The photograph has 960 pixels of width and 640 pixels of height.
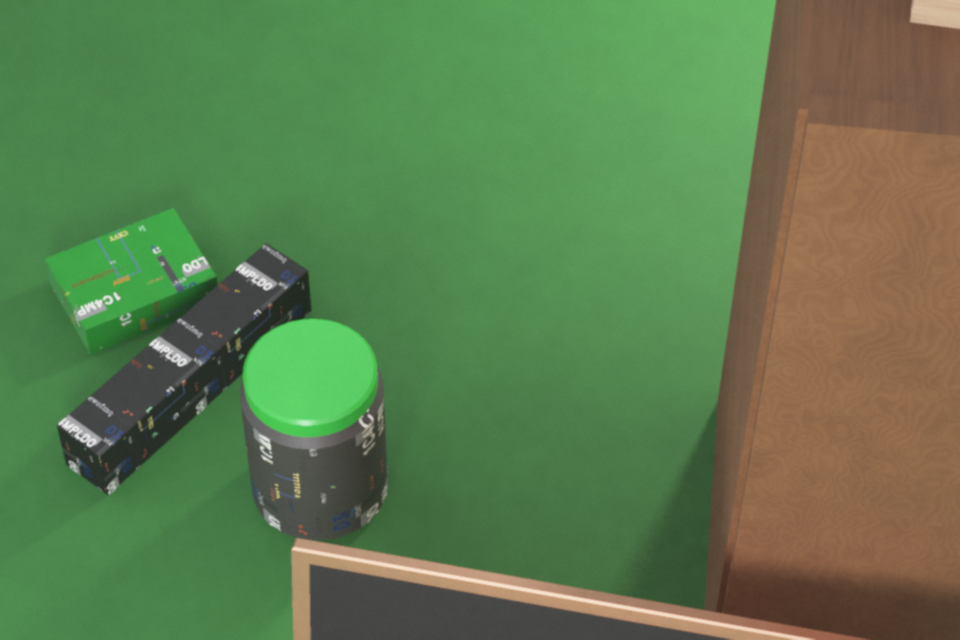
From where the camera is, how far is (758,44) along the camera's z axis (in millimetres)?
1611

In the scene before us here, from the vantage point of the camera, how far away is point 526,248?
149.1 cm

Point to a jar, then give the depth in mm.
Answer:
(315, 429), 1259 mm

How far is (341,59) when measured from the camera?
1599 mm

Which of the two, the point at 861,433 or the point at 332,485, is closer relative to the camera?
the point at 861,433

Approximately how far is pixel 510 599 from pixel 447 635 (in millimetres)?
45

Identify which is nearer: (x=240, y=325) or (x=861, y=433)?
(x=861, y=433)

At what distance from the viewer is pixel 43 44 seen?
63.27 inches

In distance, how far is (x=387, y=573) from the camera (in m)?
1.099

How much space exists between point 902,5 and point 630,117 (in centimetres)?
64.4

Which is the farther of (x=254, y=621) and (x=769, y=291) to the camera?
(x=254, y=621)

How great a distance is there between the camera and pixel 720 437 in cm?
132.0

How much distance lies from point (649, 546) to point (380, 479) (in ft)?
0.540

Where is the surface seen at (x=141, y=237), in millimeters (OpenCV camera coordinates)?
(-218, -53, 1459)

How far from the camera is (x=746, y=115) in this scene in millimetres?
1567

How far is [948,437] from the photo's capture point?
1.029 metres

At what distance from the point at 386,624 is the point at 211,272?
0.386 m

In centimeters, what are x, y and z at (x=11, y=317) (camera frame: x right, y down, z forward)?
(-30.0, -0.2, 145.2)
